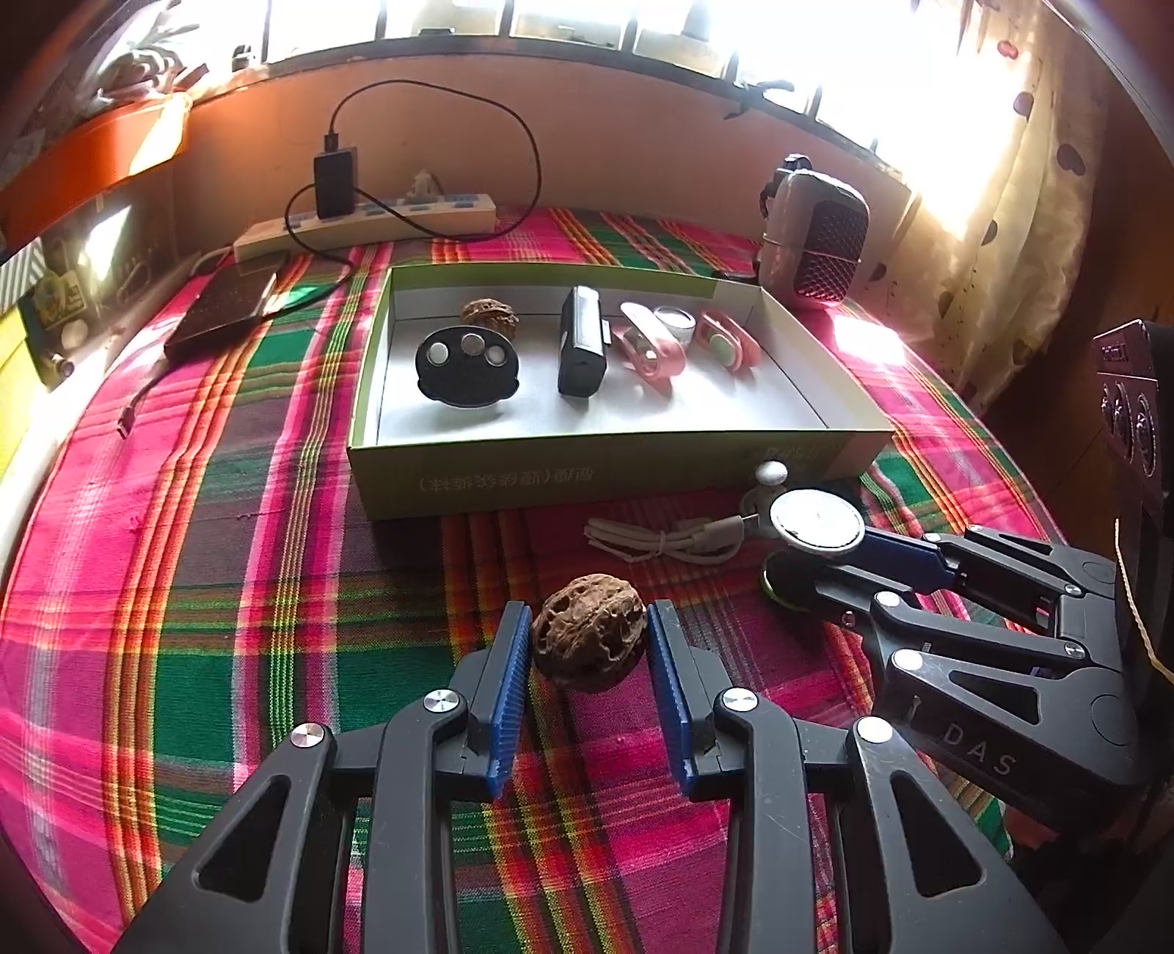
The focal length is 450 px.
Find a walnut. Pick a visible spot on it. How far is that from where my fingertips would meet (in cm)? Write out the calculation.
Where the fingertips would meet: at (586, 617), depth: about 13.1 cm
Walnut: at (588, 632), depth: about 10.3 cm
Ahead = object depth - fingertip depth = 10.3 - 13.1 = -2.8 cm
Right of the fingertips: about 0.1 cm
Down from the fingertips: about -0.3 cm
Total distance = sqrt(ahead^2 + right^2 + down^2) = sqrt((-2.8)^2 + 0.1^2 + (-0.3)^2) = 2.8 cm
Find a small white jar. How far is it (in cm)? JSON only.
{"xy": [676, 321], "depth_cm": 24.4}
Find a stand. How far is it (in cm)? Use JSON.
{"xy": [815, 525], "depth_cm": 13.5}
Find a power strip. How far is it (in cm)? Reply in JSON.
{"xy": [366, 223], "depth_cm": 30.9}
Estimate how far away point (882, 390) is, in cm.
29.7
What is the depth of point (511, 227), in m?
0.381
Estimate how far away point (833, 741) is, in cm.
6.6
